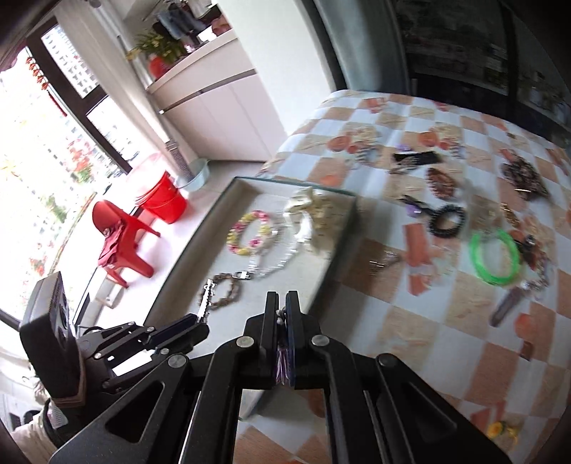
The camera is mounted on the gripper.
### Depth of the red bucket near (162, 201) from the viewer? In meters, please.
About 1.34 m.

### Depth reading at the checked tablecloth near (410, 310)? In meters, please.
Roughly 0.19 m.

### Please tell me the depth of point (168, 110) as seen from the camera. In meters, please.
The camera is 1.22 m from point (168, 110).

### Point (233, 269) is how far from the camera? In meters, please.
The depth is 0.30 m.

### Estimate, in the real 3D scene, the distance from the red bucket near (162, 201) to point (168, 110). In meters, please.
~0.68 m

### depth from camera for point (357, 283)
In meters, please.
Roughly 0.23 m from the viewpoint.

